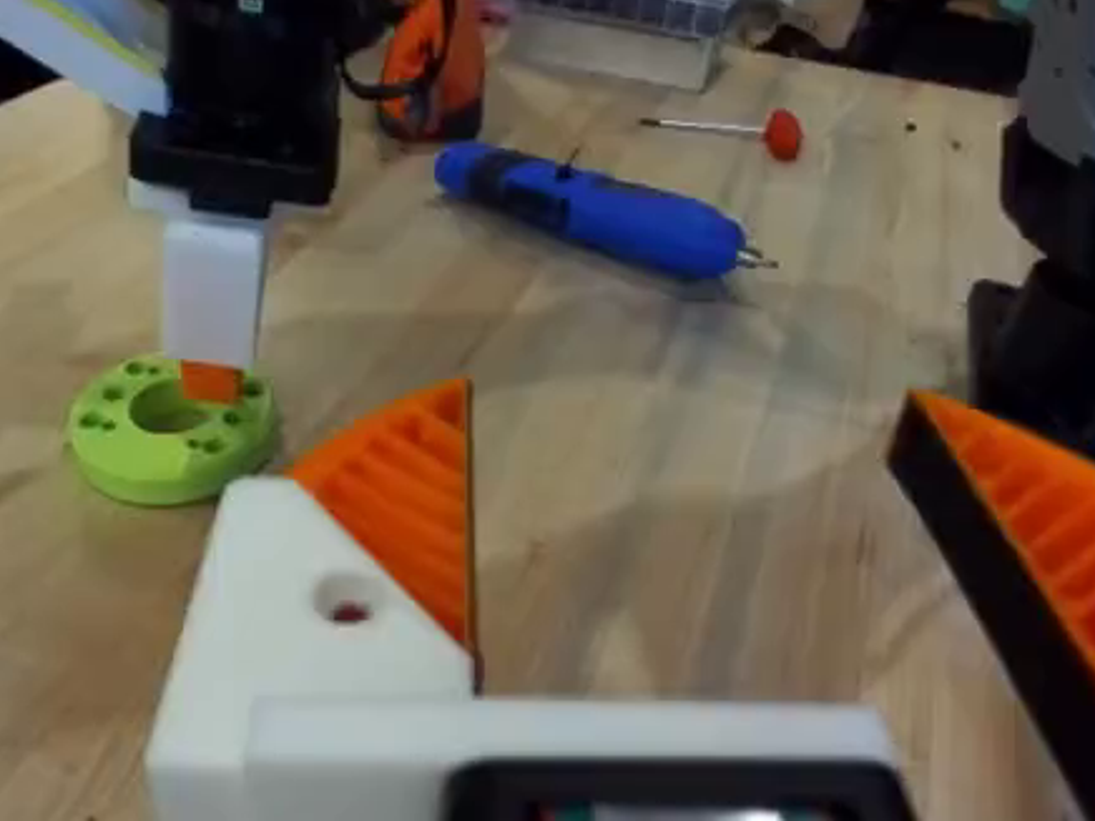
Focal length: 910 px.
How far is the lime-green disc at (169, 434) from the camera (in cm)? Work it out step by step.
Real size ≈ 8.9 cm
Endpoints: (68, 412), (269, 456)
Size in pixels = √((269 - 68)² + (456 - 412)²) = 206 px
Distance from the camera = focal length × real size / size in pixels = 910 × 8.9 / 206 = 39.3 cm
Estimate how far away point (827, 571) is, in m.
0.378
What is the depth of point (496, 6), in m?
0.951
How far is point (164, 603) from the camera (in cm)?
34.6
